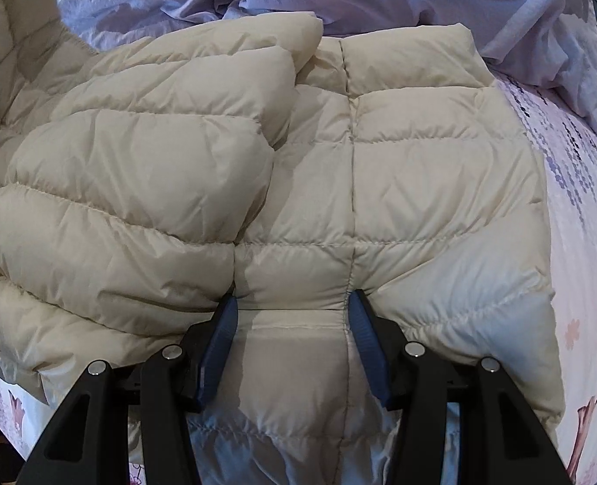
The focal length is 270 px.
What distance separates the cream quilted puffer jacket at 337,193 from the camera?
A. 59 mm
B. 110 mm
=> B.
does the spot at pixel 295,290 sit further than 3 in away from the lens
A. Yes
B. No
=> A.
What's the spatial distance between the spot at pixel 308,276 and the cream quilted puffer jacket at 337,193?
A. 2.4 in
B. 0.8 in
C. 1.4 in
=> C.
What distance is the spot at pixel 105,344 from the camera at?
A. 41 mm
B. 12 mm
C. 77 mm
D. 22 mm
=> C.
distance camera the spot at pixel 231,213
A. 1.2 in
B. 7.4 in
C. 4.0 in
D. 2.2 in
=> C.
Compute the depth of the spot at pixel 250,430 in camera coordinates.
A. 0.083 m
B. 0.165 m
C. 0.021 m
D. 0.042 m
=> A.
